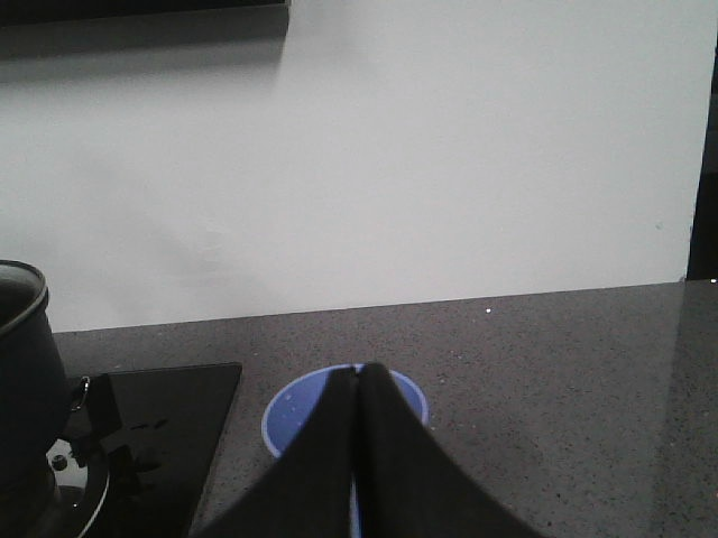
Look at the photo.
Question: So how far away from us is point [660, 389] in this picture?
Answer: The z-distance from the camera to point [660, 389] is 44.6 centimetres.

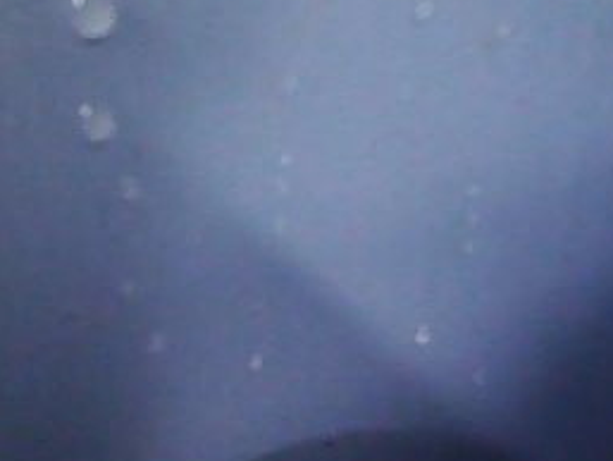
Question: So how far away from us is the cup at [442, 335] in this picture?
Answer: The z-distance from the camera to the cup at [442, 335] is 13.4 centimetres.

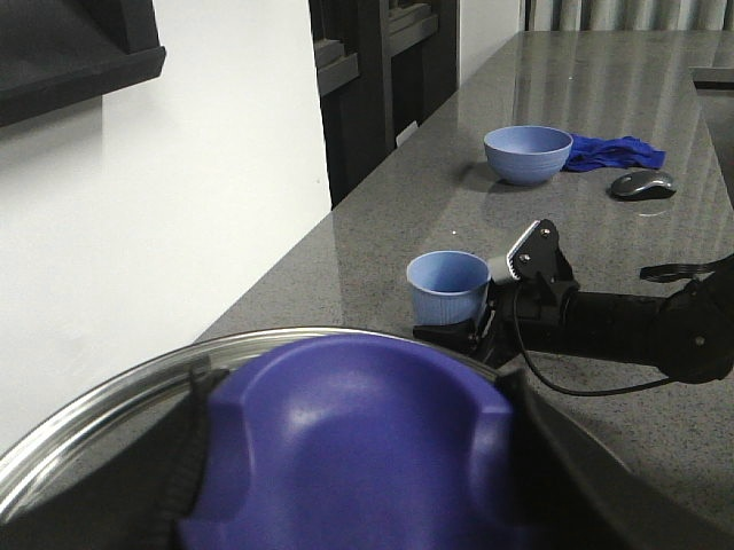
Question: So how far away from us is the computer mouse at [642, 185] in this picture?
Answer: The z-distance from the camera to the computer mouse at [642, 185] is 85.4 centimetres.

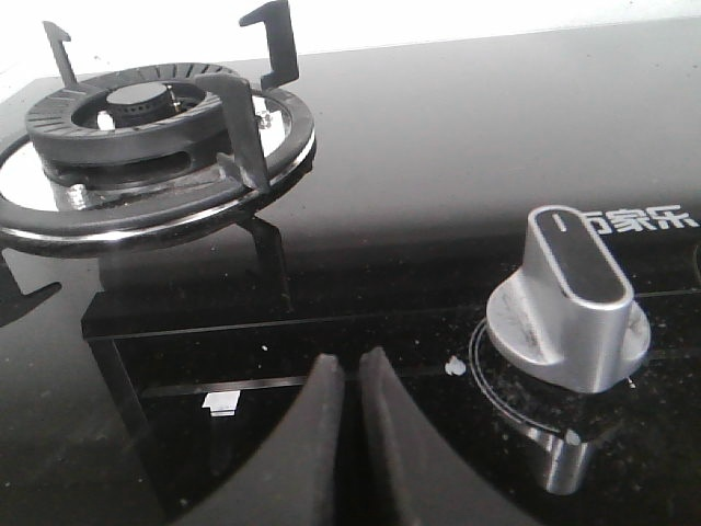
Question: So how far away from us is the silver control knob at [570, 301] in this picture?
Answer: The z-distance from the camera to the silver control knob at [570, 301] is 13.1 centimetres.

